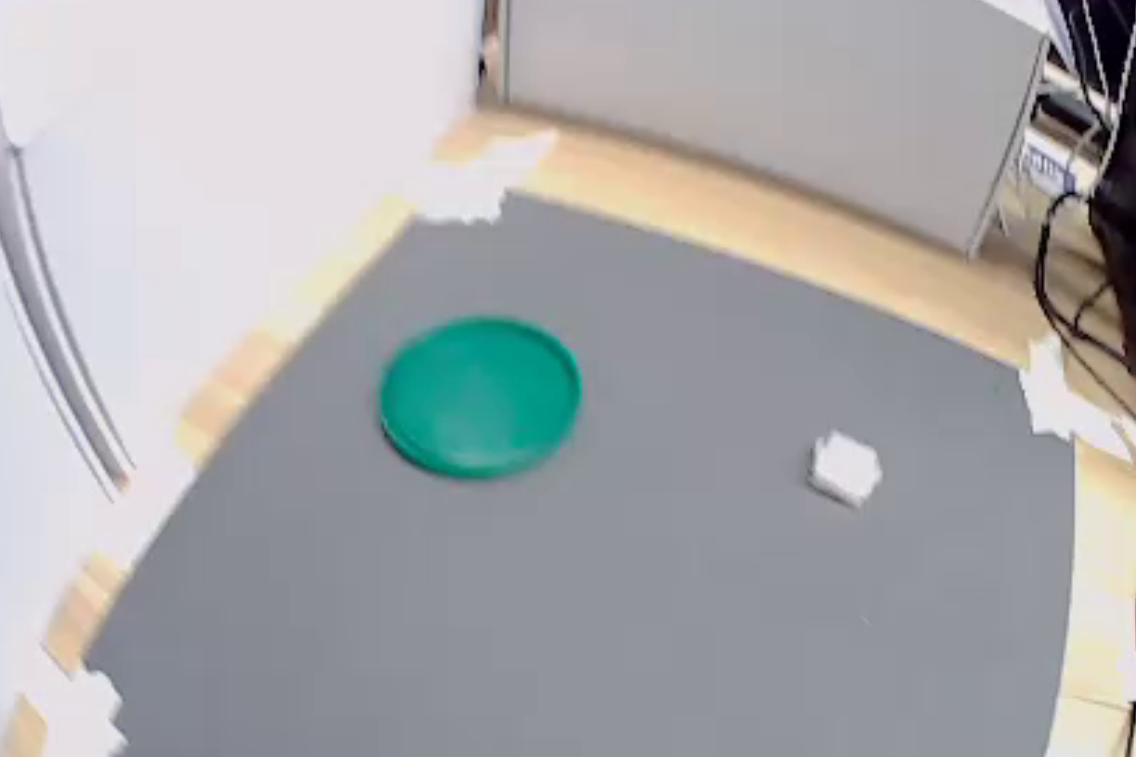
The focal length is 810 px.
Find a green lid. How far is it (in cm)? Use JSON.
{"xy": [480, 402], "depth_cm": 33.8}
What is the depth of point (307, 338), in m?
0.359
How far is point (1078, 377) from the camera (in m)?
0.386
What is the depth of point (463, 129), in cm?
48.8
